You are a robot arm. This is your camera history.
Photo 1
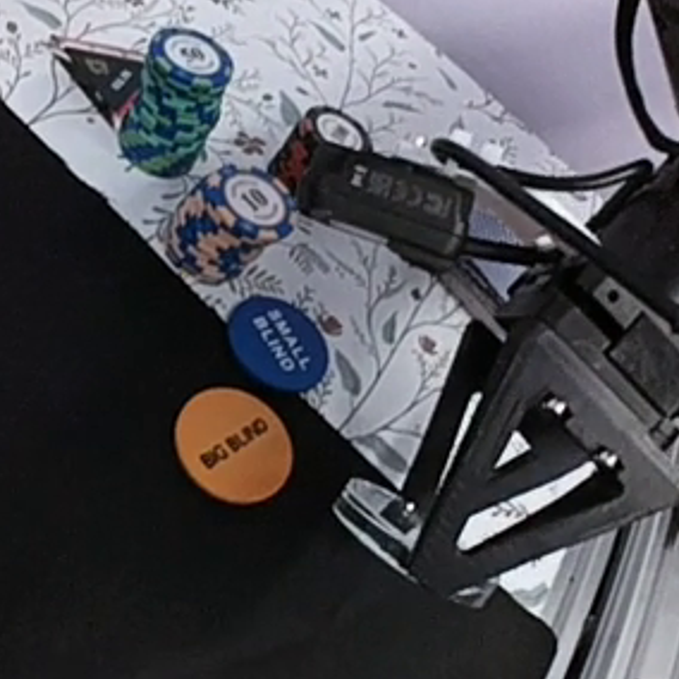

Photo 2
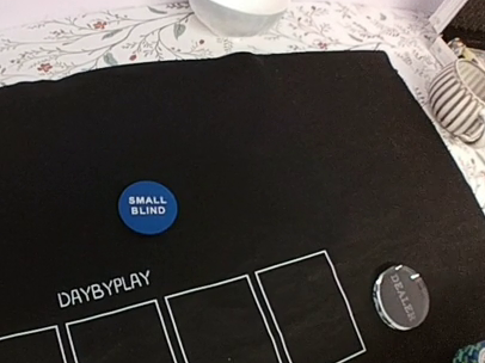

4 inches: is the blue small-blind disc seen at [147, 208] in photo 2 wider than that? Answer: No
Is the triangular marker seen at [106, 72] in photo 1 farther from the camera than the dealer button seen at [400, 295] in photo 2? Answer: Yes
